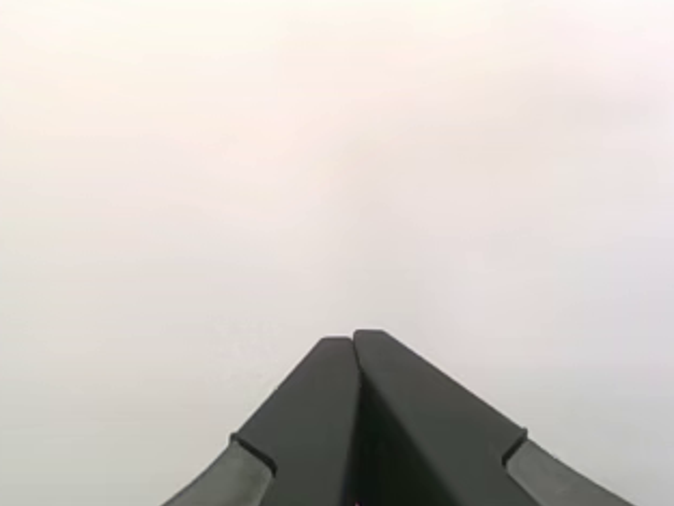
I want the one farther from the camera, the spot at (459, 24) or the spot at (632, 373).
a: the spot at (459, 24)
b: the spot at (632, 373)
b: the spot at (632, 373)
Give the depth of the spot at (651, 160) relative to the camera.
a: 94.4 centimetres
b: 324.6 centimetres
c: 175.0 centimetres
a: 94.4 centimetres
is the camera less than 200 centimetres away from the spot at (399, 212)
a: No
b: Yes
b: Yes
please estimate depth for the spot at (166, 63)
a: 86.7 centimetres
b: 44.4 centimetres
a: 86.7 centimetres
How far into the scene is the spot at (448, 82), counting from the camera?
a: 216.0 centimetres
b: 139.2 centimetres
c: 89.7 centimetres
c: 89.7 centimetres
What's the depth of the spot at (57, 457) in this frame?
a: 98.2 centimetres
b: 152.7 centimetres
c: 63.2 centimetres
a: 98.2 centimetres
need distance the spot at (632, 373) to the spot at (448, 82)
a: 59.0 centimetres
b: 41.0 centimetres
b: 41.0 centimetres
